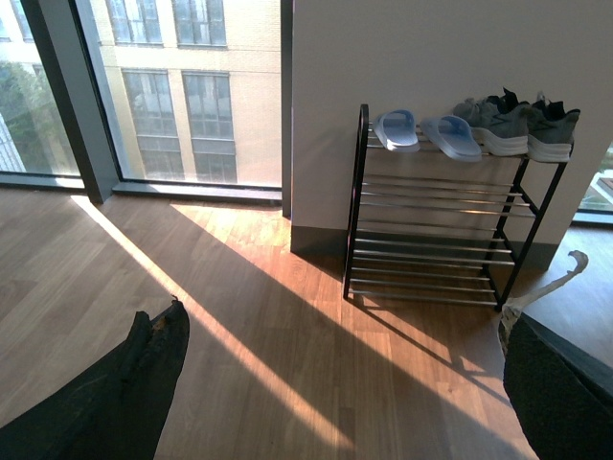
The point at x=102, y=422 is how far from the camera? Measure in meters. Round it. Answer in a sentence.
From the viewpoint of this photo, the point at x=102, y=422 is 0.07m away.
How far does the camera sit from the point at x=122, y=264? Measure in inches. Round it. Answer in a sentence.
The point at x=122, y=264 has a depth from the camera of 50in.
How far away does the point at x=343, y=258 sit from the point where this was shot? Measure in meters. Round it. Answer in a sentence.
The distance from the camera to the point at x=343, y=258 is 1.30m.
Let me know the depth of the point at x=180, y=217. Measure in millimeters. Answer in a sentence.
The range from the camera to the point at x=180, y=217 is 1515mm.
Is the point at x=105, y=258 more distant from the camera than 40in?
Yes.
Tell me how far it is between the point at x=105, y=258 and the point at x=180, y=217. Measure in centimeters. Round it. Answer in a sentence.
Measured point to point, the point at x=105, y=258 and the point at x=180, y=217 are 33cm apart.
